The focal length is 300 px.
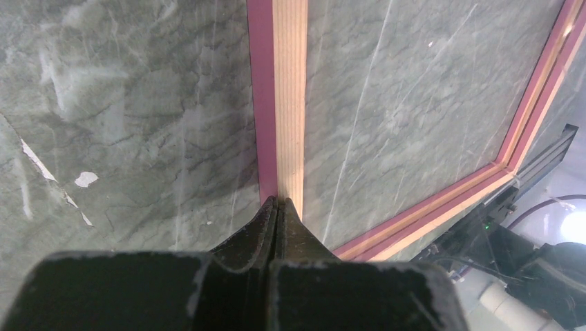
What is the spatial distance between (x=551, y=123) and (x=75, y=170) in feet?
1.831

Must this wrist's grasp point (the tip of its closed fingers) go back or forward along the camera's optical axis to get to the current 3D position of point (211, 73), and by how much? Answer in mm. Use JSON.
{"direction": "back", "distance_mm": 29}

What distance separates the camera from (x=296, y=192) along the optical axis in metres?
0.154

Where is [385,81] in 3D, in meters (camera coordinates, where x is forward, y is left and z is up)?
(0.182, -0.057, 0.053)

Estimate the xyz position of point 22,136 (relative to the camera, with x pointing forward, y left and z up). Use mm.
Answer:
(96, 88, 10)

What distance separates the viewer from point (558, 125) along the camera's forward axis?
1.485 ft

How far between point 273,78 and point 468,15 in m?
0.163

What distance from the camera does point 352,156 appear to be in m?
0.198

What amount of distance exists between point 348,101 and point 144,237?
0.419 ft

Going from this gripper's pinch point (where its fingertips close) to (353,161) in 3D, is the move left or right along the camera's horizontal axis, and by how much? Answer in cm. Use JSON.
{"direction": "right", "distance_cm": 4.7}

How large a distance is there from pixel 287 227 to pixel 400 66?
0.135 metres

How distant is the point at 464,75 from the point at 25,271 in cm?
28.6

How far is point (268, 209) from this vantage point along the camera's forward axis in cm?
12.0

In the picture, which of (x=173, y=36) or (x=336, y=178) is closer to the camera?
(x=173, y=36)

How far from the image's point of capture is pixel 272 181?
148mm

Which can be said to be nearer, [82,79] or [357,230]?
[82,79]

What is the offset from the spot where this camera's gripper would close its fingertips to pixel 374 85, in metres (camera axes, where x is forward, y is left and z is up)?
(0.028, -0.055, 0.066)

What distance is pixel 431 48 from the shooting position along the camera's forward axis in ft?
0.630

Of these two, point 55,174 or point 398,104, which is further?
point 398,104

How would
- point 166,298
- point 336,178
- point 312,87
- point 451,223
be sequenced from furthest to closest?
point 451,223, point 336,178, point 312,87, point 166,298

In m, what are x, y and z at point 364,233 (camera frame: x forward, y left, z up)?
(0.256, -0.062, -0.057)

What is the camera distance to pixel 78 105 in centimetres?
10.0

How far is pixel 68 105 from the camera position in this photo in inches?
3.89

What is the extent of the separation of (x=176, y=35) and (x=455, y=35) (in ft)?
0.602

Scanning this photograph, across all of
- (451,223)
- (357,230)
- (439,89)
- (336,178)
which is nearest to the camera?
(336,178)

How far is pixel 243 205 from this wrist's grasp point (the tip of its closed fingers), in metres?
0.025

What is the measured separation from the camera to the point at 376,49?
166 millimetres
